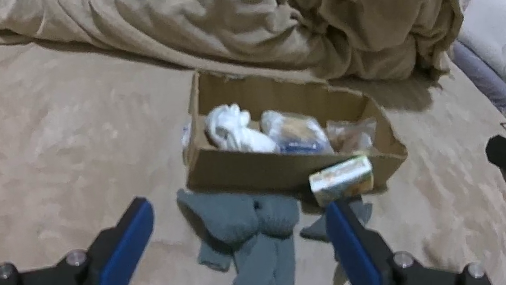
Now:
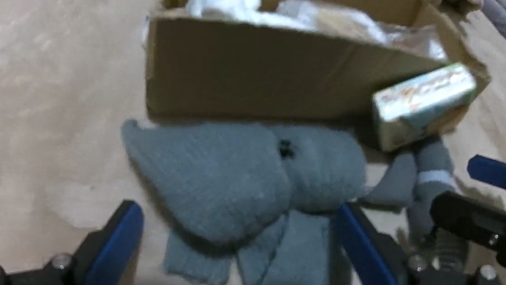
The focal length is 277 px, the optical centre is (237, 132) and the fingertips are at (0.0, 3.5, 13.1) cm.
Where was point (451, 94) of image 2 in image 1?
[354, 175]
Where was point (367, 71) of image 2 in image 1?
[306, 165]
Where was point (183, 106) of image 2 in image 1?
[208, 182]
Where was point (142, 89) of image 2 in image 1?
[184, 172]
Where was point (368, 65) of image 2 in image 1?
[304, 162]
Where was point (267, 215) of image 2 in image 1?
[247, 233]
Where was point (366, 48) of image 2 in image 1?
[300, 157]
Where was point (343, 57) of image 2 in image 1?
[289, 161]
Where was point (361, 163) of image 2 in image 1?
[297, 213]
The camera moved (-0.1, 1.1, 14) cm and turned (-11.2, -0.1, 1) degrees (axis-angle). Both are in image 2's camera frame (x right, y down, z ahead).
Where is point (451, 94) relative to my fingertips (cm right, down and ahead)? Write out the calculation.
Match in image 1: (354, 175)
Lens distortion: too large to triangulate
Depth ≈ 11.7 cm
Right of the camera ≈ 11.7 cm
Down from the camera ≈ -2.1 cm
From the fingertips = (right, down, depth) − fingertips = (11.7, -2.1, 11.7) − (0.0, 3.5, 13.1) = (11.7, -5.6, -1.4) cm
Would the fingertips close on that exact spot? no
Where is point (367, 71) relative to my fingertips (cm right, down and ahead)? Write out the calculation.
Match in image 1: (306, 165)
Lens distortion: too large to triangulate
Depth ≈ 13.0 cm
Right of the camera ≈ 6.8 cm
Down from the camera ≈ -3.2 cm
From the fingertips = (right, down, depth) − fingertips = (6.8, -3.2, 13.0) − (0.0, 3.5, 13.1) = (6.8, -6.7, -0.1) cm
Would the fingertips close on that exact spot? no
